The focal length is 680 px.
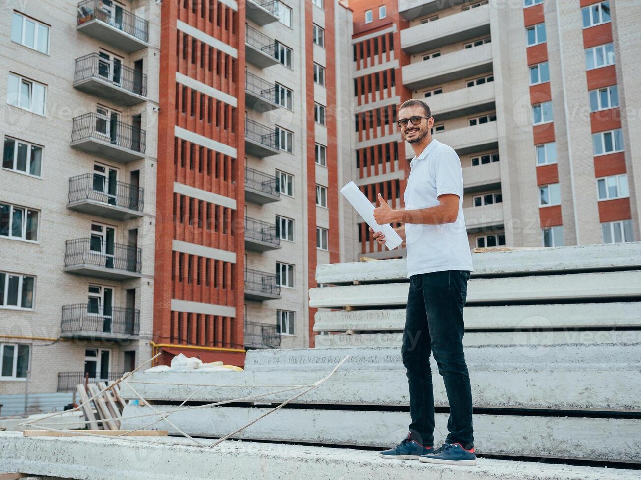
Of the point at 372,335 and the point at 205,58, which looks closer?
the point at 372,335

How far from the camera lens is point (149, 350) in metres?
30.3

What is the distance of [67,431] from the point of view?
5275 mm

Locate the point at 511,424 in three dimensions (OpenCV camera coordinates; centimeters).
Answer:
(124, 120, 446)

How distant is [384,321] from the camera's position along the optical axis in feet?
24.4

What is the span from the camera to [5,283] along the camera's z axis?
26.0 m

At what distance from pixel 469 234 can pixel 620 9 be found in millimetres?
15076

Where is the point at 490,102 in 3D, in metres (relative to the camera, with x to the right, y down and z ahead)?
(10.55, -8.59, 42.50)

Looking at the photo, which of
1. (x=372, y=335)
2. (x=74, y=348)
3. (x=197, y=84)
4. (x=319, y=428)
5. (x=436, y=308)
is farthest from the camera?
(x=197, y=84)

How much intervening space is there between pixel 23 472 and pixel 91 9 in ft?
97.5

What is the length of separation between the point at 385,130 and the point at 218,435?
43.2 metres

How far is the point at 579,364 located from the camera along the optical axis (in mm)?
4759

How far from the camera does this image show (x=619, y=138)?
122 feet

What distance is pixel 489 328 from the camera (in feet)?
22.2

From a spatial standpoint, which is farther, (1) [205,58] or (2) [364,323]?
(1) [205,58]

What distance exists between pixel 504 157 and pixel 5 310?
28619 millimetres

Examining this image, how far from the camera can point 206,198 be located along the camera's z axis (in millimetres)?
34767

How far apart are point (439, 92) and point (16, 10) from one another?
27.6 meters

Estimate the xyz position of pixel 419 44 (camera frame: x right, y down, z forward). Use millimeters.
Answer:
(6641, -13205, 45951)

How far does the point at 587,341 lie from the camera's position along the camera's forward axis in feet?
20.0

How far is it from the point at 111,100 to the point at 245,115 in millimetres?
9955

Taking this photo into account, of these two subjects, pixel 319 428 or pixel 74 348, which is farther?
pixel 74 348

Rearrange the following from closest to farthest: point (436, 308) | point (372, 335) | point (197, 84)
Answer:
point (436, 308) → point (372, 335) → point (197, 84)
